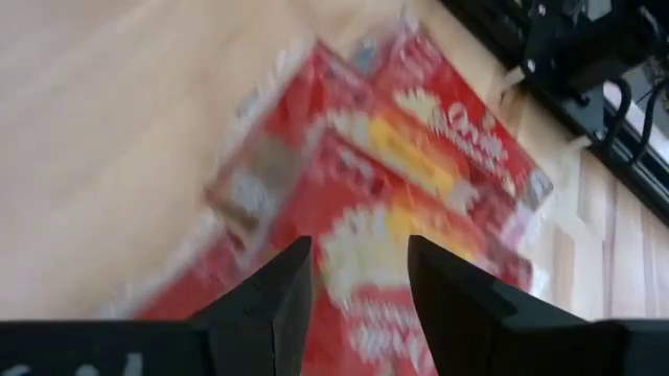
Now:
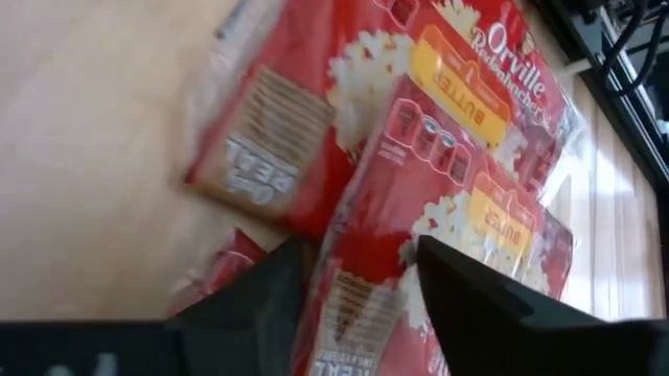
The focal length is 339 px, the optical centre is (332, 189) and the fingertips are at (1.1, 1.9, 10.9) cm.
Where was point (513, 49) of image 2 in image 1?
[476, 125]
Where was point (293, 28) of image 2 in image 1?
[283, 109]
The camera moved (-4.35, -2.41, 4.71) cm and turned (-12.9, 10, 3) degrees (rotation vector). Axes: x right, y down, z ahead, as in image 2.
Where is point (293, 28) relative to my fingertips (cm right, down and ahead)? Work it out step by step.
Same point in image 1: (283, 109)
Lens distortion: small
Without the rotation = (283, 109) rotated by (12.9, -10, -3) degrees = (206, 21)
Shift in x = 206 - 293 = -87 px
Pixels from centre = 206 - 332 = -126 px
Depth = (focal length * move right - pixels from centre * move ahead) / shift = (339 * (-4.35) - (-126) * 4.71) / (-87) = (-1474.65 - (-593.46)) / (-87) = -881.19 / (-87) = 10.1 cm
Right of the camera = (x - centre x) * depth / focal length = (293 - 332) * 10.1 / 339 = -1.2 cm
Down from the camera = (y - centre y) * depth / focal length = (28 - 189) * 10.1 / 339 = -4.8 cm
Offset = (right, down, depth) - fingertips = (-1.2, -4.8, 10.1) - (1.1, 1.9, 10.9) = (-2.3, -6.7, -0.8) cm
Between the fingers? no
